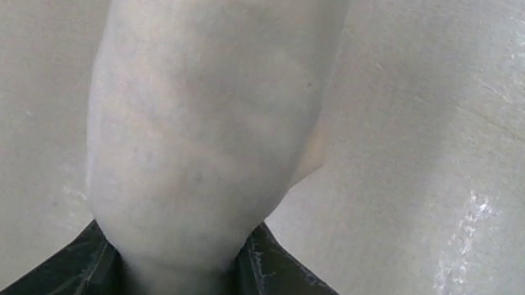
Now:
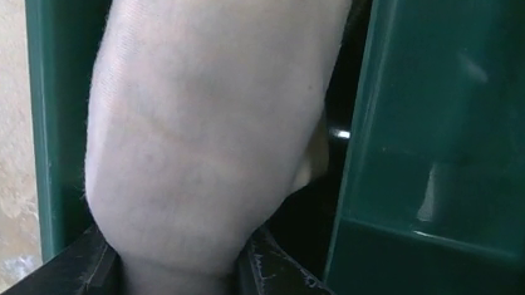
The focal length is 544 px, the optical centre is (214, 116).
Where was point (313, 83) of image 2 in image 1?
moved
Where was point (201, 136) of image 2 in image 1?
moved
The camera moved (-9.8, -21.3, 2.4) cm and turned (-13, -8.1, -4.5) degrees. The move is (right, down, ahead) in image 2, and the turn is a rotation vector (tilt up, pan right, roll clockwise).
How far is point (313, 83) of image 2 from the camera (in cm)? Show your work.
Match in image 1: it moved, so can't triangulate
Depth by eye ~ 10.2 cm
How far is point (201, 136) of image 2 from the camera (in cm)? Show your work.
Match in image 1: it moved, so can't triangulate
Depth by eye ~ 9.8 cm
